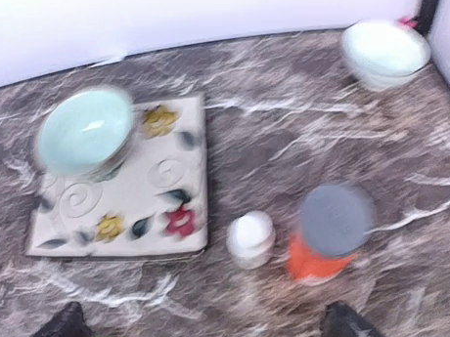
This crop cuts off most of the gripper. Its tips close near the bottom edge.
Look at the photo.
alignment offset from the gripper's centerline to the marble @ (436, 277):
22.7 centimetres right, 13.6 centimetres down
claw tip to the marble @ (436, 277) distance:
29.0 centimetres
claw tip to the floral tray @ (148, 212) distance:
26.0 centimetres
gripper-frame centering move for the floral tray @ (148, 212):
6.1 centimetres left, 11.9 centimetres down
